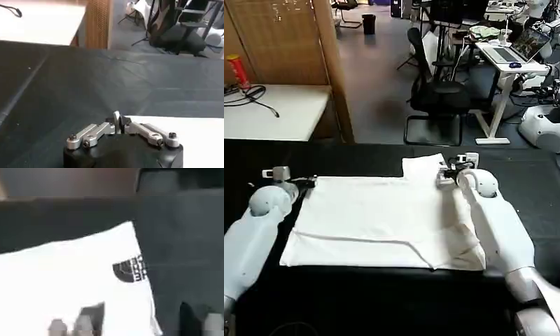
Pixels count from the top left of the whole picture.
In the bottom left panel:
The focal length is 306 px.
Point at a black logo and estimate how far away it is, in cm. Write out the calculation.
Location: (132, 269)
Opposite edges: (116, 276), (144, 266)
Size in the image = √((144 - 116)² + (276 - 266)²) = 30 px
Actual size ≈ 2.5 cm
Depth = focal length · actual size / size in the image = 306 · 2.5 / 30 = 25.5 cm
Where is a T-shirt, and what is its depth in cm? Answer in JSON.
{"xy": [25, 304], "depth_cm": 24.5}
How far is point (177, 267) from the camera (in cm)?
25.4
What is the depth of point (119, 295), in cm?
23.9
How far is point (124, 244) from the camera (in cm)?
28.1
